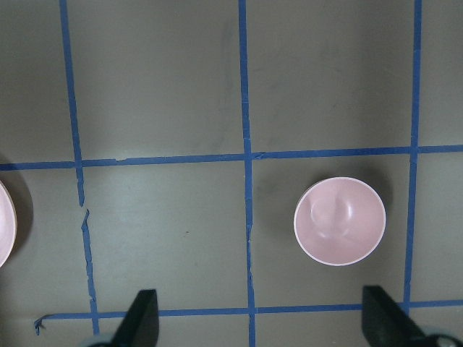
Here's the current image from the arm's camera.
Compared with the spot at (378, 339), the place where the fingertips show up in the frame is higher.
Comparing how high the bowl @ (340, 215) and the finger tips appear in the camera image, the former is higher.
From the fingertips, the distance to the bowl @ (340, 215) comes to 14in.
